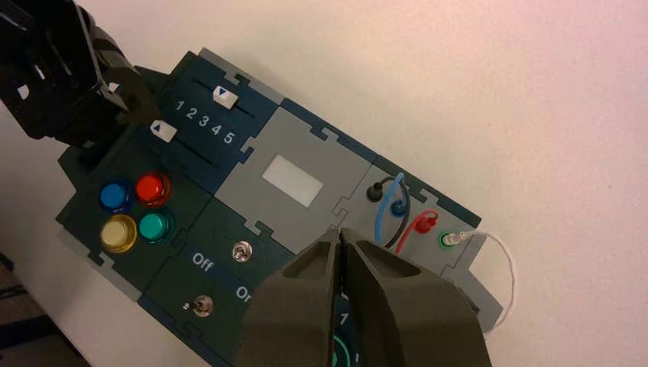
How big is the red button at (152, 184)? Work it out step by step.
True size: about 2.9 cm
Opposite edges: (152, 173), (152, 206)
Size in pixels = 206 - 173 = 33 px
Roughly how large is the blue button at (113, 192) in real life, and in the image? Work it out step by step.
True size: about 2.2 cm
Opposite edges: (113, 183), (113, 209)
Size in pixels = 209 - 183 = 26 px
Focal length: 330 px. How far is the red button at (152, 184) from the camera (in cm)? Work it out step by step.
Distance from the camera = focal length * true size / size in pixels = 330 * 2.9 / 33 = 29.0 cm
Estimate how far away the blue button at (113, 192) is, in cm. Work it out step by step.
Distance from the camera = focal length * true size / size in pixels = 330 * 2.2 / 26 = 27.9 cm
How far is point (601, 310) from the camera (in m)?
0.32
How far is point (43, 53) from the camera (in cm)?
17.7
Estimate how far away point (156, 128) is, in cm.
28.4
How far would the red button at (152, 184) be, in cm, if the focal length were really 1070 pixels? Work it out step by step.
Distance from the camera = focal length * true size / size in pixels = 1070 * 2.9 / 33 = 94.0 cm
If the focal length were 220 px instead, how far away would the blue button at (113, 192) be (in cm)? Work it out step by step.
Distance from the camera = focal length * true size / size in pixels = 220 * 2.2 / 26 = 18.6 cm
